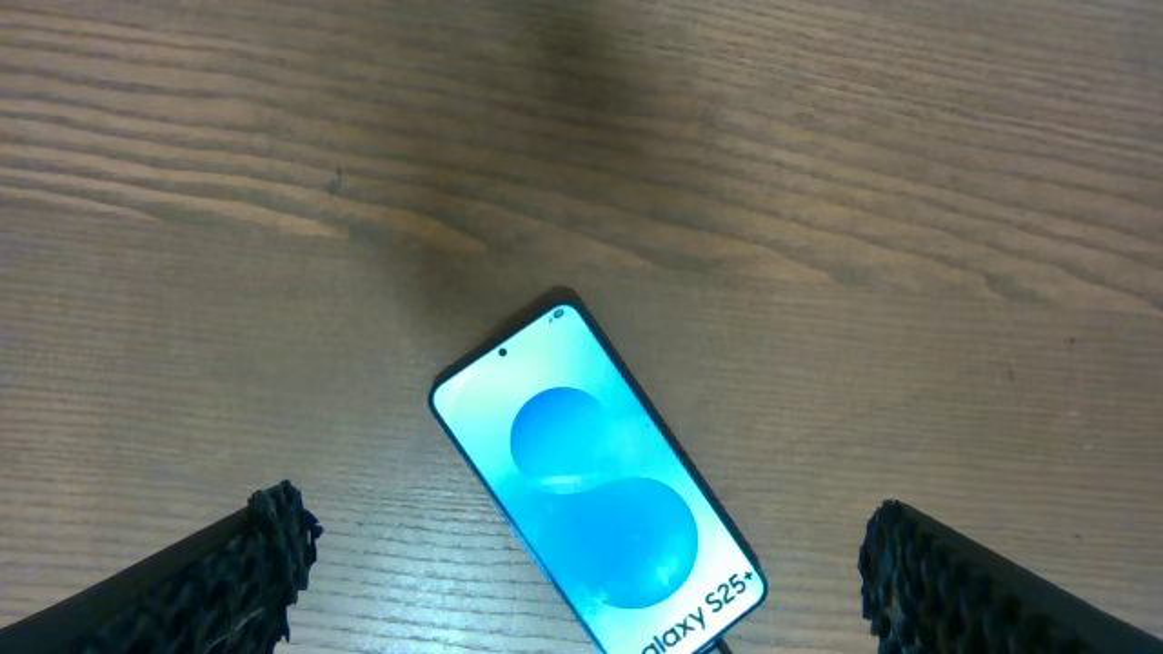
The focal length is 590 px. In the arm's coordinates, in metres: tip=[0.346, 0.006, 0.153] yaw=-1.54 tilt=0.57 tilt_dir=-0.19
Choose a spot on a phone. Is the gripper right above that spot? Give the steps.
Phone: pixel (551, 420)
Going straight down, the gripper lands at: (533, 444)
Offset right in the image ≈ 0.007 m
Offset up in the image ≈ 0.010 m
Image right, in the arm's axes = (cos(yaw), sin(yaw)) = (cos(-1.54), sin(-1.54)) = (0.031, -1.000)
Image up, in the arm's axes = (-sin(yaw), cos(yaw)) = (1.000, 0.031)
Move = offset right × image right + offset up × image up = 0.007 × (0.031, -1.000) + 0.010 × (1.000, 0.031) = (0.010, -0.007) m
Goal = tip + move = (0.346, 0.006) + (0.010, -0.007) = (0.356, -0.001) m
Length of the move = √(0.010² + (-0.007)²) = 0.012 m
Lined up (within 0.02 m)? 0.012 < 0.02, so yes
